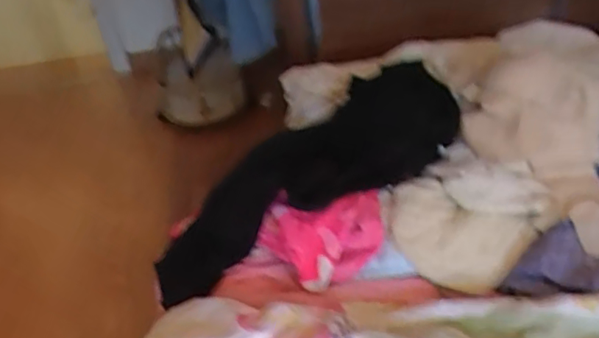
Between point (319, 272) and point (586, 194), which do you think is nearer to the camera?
point (319, 272)

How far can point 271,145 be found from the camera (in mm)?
1154

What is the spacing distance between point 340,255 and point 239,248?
21.1cm

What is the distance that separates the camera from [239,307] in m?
0.878

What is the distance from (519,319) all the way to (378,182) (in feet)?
1.158

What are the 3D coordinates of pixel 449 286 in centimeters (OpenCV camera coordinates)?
(24.5, 19.1, 94.4)

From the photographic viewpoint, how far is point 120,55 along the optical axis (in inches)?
95.32

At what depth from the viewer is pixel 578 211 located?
0.969 meters

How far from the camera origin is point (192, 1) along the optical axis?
5.232 feet

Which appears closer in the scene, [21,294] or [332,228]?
[332,228]

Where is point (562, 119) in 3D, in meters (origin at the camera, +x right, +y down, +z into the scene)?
(0.446, -0.084, 0.986)

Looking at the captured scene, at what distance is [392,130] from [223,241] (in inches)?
14.66

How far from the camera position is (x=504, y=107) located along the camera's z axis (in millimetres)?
992

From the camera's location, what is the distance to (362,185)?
1070mm

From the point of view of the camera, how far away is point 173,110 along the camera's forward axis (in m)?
2.005

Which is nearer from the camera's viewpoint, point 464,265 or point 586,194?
point 464,265

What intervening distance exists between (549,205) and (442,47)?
0.433 metres

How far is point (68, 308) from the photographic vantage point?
1.482 meters

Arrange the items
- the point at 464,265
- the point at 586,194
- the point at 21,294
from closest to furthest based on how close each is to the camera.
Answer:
the point at 464,265, the point at 586,194, the point at 21,294

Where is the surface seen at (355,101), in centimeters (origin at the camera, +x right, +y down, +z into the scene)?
(10.5, -12.7, 109.3)

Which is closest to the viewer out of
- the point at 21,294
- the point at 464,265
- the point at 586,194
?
the point at 464,265

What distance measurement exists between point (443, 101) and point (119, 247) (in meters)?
1.239

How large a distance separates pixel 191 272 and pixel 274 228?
0.221 metres
